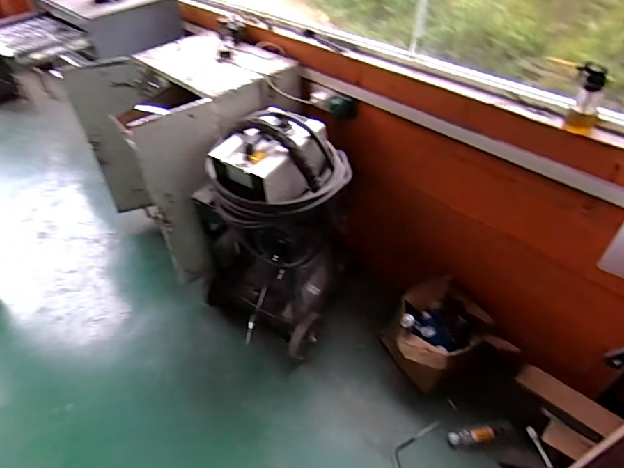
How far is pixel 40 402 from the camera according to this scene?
1537 millimetres

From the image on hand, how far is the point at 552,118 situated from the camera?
116.1 centimetres

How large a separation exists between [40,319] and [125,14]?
1.492m

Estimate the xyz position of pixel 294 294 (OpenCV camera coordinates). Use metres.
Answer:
(-0.062, 0.210, 1.462)

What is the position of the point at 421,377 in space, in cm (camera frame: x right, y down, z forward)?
(38.3, 50.7, 154.5)

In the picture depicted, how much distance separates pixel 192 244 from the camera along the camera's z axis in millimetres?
1646

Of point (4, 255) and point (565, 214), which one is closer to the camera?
point (565, 214)

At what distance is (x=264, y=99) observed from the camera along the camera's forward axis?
155.5 cm

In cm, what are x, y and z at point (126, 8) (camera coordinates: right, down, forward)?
(-89.6, -109.0, 197.5)

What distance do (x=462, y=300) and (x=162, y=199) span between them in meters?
1.168

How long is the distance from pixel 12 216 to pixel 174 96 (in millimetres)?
1504

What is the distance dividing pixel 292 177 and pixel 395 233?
695mm

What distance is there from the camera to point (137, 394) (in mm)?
1583

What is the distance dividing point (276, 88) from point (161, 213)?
0.627 metres

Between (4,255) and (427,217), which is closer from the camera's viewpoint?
(427,217)

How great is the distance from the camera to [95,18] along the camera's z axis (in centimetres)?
185.8

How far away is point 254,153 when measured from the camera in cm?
124.5

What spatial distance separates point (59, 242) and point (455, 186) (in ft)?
6.510

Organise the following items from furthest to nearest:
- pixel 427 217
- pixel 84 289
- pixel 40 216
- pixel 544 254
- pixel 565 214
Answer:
pixel 40 216 > pixel 84 289 > pixel 427 217 > pixel 544 254 > pixel 565 214

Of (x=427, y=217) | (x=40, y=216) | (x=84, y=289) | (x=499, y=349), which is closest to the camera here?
(x=499, y=349)

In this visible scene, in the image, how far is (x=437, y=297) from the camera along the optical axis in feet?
5.123

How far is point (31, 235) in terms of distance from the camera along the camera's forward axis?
221.5 cm

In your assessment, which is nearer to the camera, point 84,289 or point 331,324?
point 331,324
